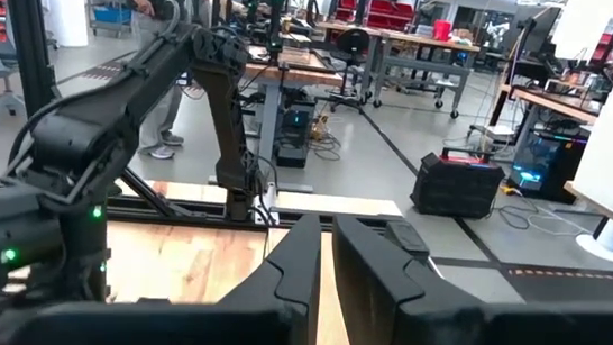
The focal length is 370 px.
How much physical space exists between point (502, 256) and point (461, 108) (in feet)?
10.04

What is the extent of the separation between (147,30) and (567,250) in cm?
288.4

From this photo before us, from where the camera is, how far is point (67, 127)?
12.43 inches

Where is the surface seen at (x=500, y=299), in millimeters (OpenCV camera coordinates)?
(926, 607, 1774)

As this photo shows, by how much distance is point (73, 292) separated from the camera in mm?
325

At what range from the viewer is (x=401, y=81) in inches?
199.66

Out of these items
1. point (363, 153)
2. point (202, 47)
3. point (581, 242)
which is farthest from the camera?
point (363, 153)

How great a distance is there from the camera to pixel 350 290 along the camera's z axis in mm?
88

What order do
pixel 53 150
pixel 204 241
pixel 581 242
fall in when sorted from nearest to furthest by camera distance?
pixel 53 150, pixel 204 241, pixel 581 242

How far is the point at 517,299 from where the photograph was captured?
1.79m

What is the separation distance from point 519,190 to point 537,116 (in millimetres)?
782

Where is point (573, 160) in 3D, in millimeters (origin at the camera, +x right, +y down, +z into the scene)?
(1997, -94, 2790)

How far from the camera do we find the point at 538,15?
3336 mm

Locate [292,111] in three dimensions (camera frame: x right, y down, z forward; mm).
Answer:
(-105, -438, 2617)

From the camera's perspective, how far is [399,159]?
10.656ft

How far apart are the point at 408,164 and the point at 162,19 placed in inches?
85.85

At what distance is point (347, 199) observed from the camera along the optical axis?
94.6 cm

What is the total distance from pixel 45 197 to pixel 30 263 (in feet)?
0.18

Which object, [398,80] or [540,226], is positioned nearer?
[540,226]

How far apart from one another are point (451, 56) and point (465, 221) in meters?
2.96

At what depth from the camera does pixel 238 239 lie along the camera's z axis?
72.1 centimetres

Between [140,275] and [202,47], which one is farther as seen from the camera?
[140,275]

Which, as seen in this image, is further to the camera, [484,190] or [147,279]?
[484,190]
